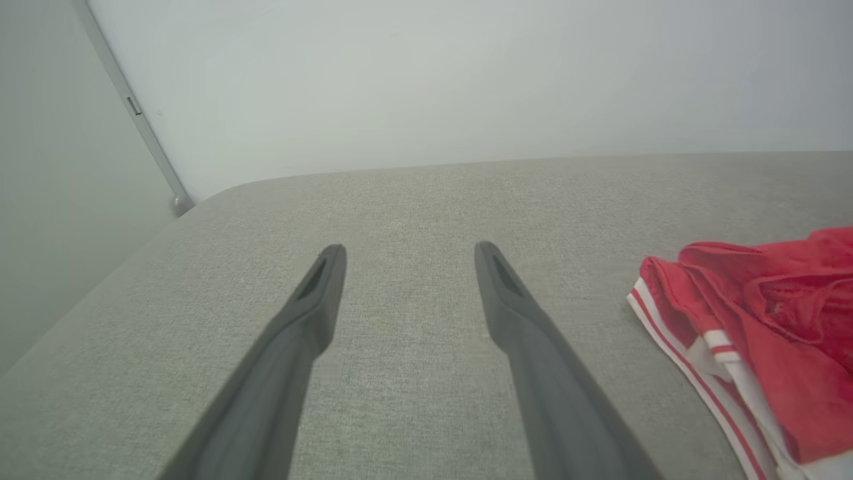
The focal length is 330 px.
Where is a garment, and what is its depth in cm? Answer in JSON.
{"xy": [744, 307], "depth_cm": 16.5}
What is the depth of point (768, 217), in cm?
28.7
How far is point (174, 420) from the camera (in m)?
0.191
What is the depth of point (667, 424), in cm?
16.6
